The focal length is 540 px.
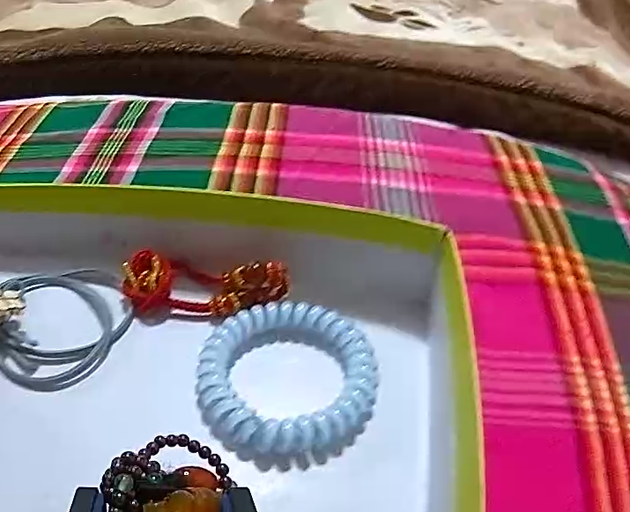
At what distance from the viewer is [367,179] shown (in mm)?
256

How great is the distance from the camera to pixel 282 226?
18.1 cm

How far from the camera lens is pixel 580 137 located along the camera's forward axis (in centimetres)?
40.5

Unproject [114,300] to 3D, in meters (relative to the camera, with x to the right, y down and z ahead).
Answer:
(-0.069, 0.015, 0.179)

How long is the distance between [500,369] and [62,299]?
15.6 centimetres

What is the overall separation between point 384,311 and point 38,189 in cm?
13.2

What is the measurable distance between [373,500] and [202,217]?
0.106 meters

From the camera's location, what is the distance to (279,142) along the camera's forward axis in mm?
274

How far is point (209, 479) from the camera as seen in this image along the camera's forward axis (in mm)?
115

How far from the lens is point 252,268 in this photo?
6.94 inches

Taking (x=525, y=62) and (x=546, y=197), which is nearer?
(x=546, y=197)

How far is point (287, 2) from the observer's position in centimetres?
79.4

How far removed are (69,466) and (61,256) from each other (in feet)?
0.294

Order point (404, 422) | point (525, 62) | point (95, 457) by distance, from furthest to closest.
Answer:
point (525, 62), point (404, 422), point (95, 457)

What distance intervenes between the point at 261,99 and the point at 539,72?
364mm

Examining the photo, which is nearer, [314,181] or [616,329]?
[616,329]

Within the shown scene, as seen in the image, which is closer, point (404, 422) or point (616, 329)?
point (404, 422)

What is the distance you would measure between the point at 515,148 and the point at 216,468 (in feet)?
0.821

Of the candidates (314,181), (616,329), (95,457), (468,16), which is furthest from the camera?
(468,16)

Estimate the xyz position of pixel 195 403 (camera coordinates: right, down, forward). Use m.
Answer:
(-0.034, 0.043, 0.151)

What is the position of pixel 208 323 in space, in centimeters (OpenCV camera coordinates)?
(-3.5, 2.2, 17.6)

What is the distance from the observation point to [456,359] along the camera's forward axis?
0.476 ft

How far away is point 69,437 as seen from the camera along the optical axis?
13.7cm
